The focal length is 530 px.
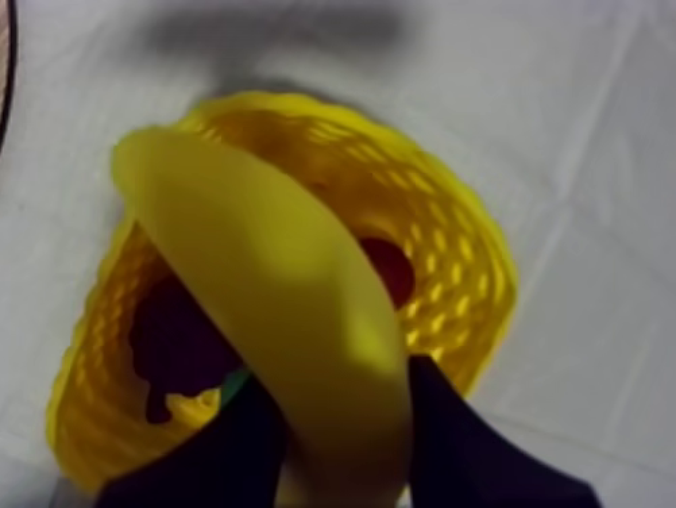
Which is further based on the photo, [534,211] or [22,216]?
[534,211]

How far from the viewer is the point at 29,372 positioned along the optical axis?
0.928 feet

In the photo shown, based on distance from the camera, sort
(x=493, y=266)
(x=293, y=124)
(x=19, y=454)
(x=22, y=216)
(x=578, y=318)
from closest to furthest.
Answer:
(x=293, y=124)
(x=493, y=266)
(x=22, y=216)
(x=19, y=454)
(x=578, y=318)

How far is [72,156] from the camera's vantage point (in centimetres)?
26.6

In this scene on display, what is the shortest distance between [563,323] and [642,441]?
0.644 feet

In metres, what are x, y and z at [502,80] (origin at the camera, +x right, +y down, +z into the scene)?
(0.106, -0.113, 0.316)

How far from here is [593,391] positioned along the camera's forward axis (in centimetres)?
39.3

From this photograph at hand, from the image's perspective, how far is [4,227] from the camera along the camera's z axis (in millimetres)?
263

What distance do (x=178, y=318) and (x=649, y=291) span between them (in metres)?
0.367

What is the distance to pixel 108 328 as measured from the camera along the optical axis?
0.230 metres

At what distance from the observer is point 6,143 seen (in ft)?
0.832

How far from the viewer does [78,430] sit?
0.707 ft

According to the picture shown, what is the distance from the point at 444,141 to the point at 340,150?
0.091 m

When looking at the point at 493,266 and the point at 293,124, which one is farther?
the point at 493,266

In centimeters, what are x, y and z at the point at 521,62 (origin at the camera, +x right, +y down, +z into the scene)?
(12.0, -12.7, 31.6)

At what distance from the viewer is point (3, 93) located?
0.236m

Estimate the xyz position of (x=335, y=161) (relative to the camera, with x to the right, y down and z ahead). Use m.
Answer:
(-0.002, -0.047, 0.266)

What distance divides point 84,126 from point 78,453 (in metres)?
0.173

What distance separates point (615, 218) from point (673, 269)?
94 mm

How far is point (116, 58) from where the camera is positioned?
10.26 inches

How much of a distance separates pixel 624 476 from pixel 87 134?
1.784 ft

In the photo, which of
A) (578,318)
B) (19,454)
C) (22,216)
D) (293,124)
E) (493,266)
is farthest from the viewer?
(578,318)

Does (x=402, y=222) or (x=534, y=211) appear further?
(x=534, y=211)
